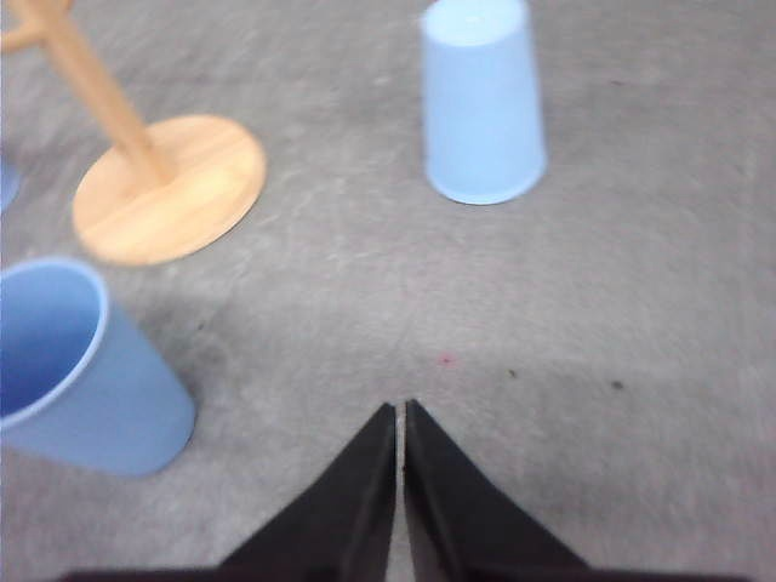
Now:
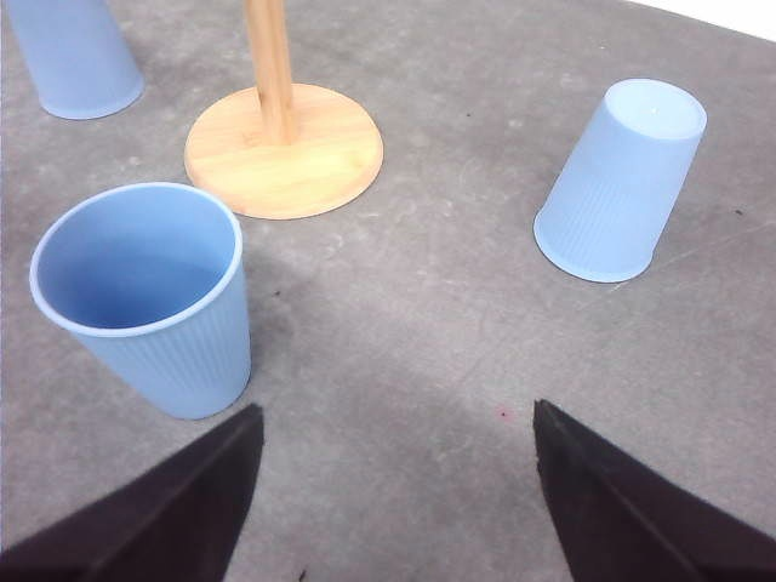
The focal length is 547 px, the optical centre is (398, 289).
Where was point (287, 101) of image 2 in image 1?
[147, 144]
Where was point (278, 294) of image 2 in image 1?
[201, 327]
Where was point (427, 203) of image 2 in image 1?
[320, 188]
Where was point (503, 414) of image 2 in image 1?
[446, 360]
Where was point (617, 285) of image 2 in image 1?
[519, 198]
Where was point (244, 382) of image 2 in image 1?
[191, 422]
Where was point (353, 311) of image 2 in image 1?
[277, 316]
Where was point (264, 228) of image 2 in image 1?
[171, 269]
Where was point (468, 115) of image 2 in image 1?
[336, 90]
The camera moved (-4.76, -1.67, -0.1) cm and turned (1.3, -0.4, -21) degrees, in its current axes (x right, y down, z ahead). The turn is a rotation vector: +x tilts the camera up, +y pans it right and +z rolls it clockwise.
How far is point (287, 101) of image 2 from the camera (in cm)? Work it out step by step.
Match in image 1: (147, 144)
Lens distortion: small
Corrected for the turn = (147, 144) rotated by (-1.3, 0.4, 21) degrees = (219, 79)
Disparity in x = 219 - 287 = -68 px
Pixels from centre = 219 - 398 = -179 px
Depth = (focal length * move right - pixels from centre * move ahead) / disparity = (547 * (-4.76) - (-179) * (-0.1)) / (-68) = (-2603.72 - 17.9) / (-68) = -2621.62 / (-68) = 38.6 cm
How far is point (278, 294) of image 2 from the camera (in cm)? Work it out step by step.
Match in image 1: (201, 327)
Lens distortion: small
Corrected for the turn = (201, 327) rotated by (-1.3, 0.4, 21) degrees = (202, 267)
Disparity in x = 202 - 278 = -76 px
Pixels from centre = 202 - 398 = -196 px
Depth = (focal length * move right - pixels from centre * move ahead) / disparity = (547 * (-4.76) - (-196) * (-0.1)) / (-76) = (-2603.72 - 19.6) / (-76) = -2623.32 / (-76) = 34.5 cm
